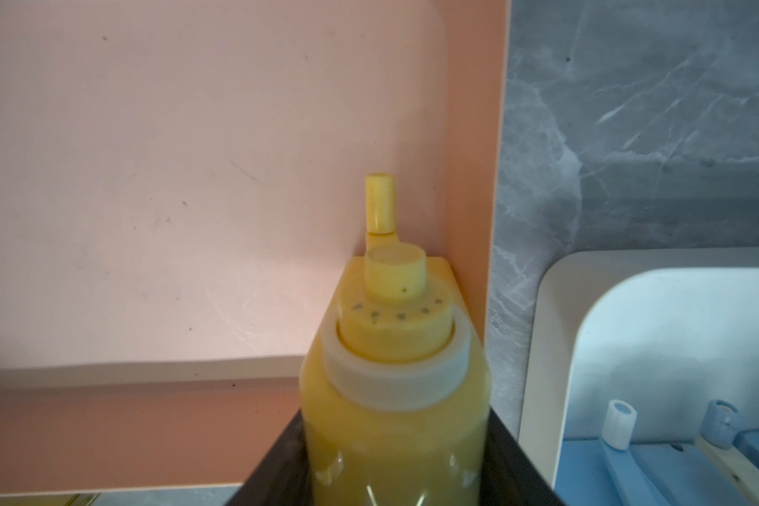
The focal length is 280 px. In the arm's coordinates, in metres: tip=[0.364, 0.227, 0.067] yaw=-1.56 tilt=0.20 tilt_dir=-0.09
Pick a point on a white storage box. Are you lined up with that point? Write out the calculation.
White storage box: pixel (539, 351)
Going straight down, the gripper lands at: (396, 324)
Error right in the picture ≈ 0.070 m
Error up in the picture ≈ -0.008 m
Picture right, in the arm's axes = (cos(yaw), sin(yaw)) = (cos(-1.56), sin(-1.56)) = (0.011, -1.000)
Picture up, in the arm's axes = (-sin(yaw), cos(yaw)) = (1.000, 0.011)
Move = error right × picture right + error up × picture up = 0.070 × (0.011, -1.000) + (-0.008) × (1.000, 0.011) = (-0.007, -0.070) m
Goal = tip + move = (0.364, 0.227) + (-0.007, -0.070) = (0.357, 0.157) m
Distance to move = √((-0.007)² + (-0.070)²) = 0.070 m
Lined up (within 0.02 m)? 0.070 ≥ 0.02, so no
